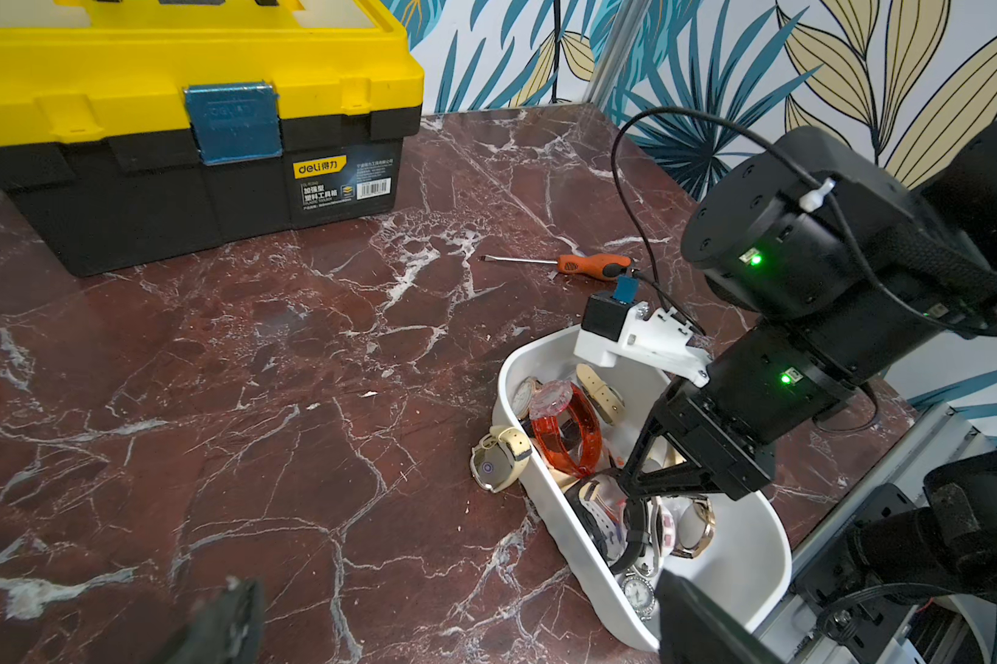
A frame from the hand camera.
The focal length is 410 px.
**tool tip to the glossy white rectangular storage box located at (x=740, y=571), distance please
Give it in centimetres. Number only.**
35.7

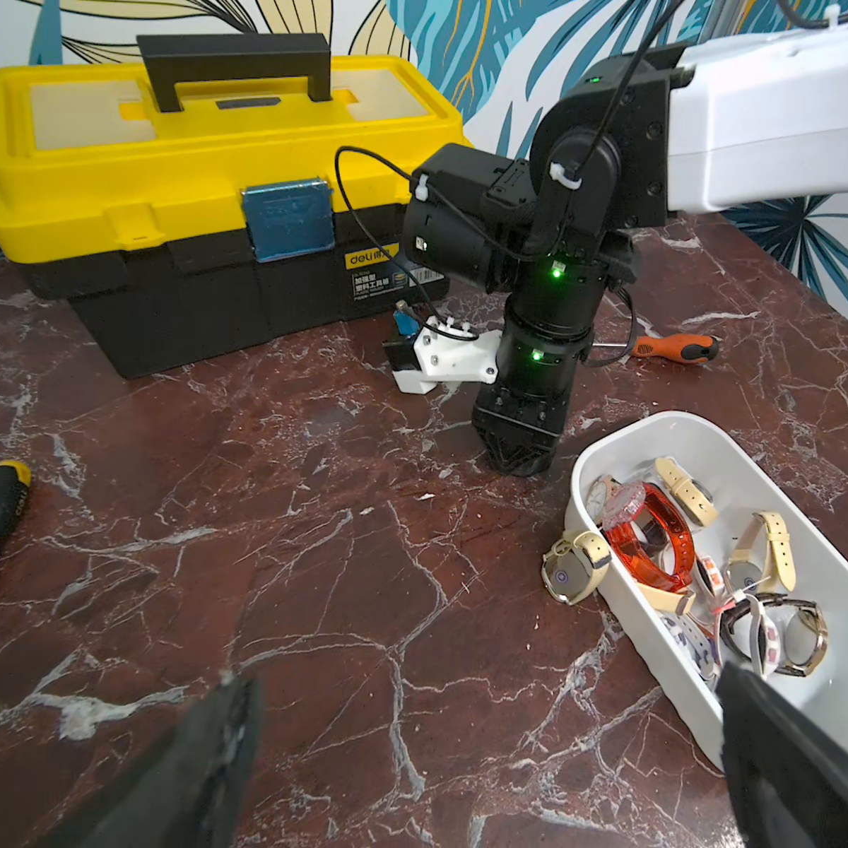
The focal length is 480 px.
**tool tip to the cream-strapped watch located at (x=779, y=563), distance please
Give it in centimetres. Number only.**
34.5

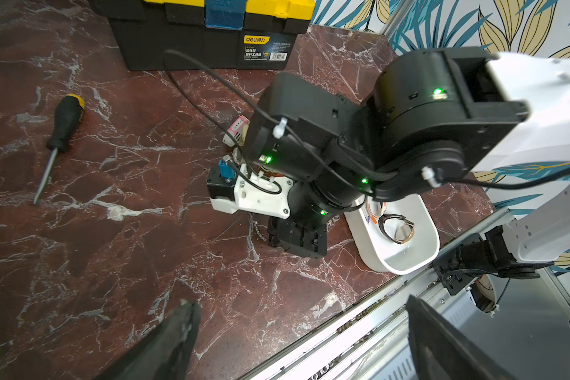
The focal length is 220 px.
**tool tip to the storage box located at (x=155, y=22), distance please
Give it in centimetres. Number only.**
44.4

